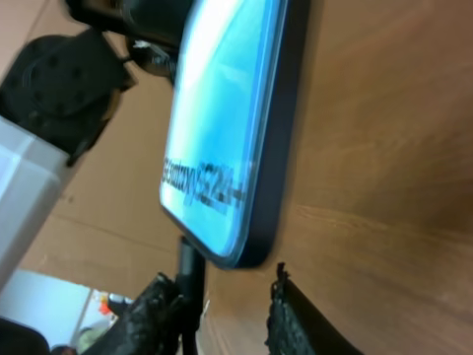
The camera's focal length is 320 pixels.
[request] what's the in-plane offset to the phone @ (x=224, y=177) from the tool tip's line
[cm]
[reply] You'd go 0.1 cm to the left and 4.5 cm up.
